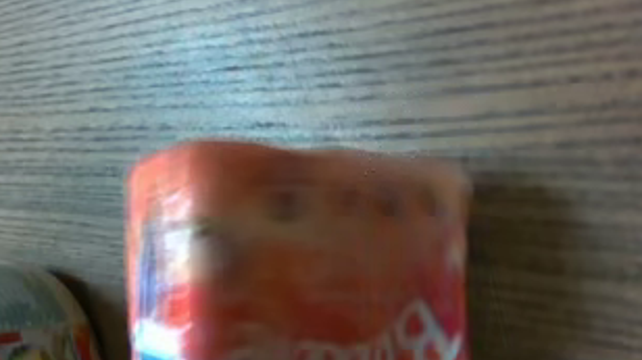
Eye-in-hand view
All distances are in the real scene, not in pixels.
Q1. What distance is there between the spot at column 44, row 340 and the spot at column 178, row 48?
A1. 80 mm

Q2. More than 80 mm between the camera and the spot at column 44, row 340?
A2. yes

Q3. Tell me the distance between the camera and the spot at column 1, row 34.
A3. 208 mm

